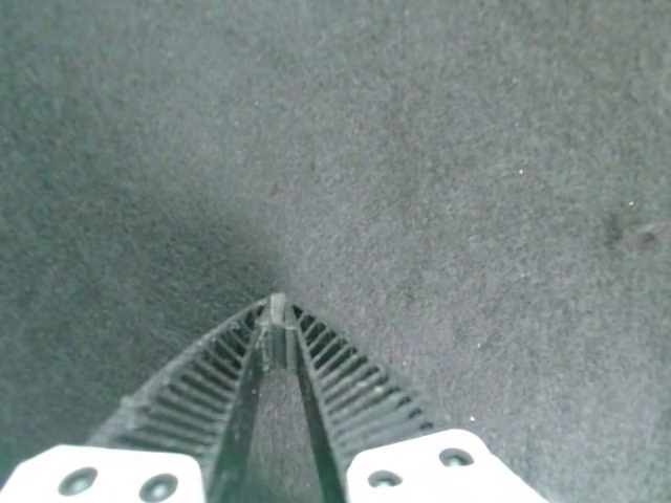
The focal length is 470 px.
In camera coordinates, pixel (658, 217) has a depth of 5 in.
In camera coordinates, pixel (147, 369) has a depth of 5 in.
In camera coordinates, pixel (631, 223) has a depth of 5 in.
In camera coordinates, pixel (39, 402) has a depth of 5 in.
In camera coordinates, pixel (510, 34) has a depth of 5 in.
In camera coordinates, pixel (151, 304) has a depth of 5 in.
